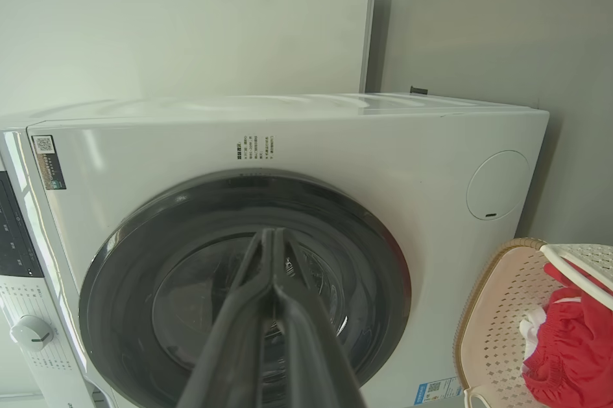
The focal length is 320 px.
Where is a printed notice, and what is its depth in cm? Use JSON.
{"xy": [254, 146], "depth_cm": 39.8}
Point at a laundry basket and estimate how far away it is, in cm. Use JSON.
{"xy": [514, 288], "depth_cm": 45.4}
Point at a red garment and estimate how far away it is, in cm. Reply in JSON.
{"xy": [595, 375], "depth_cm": 36.6}
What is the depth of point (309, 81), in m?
1.00
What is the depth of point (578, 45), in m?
0.42
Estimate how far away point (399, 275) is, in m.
0.47
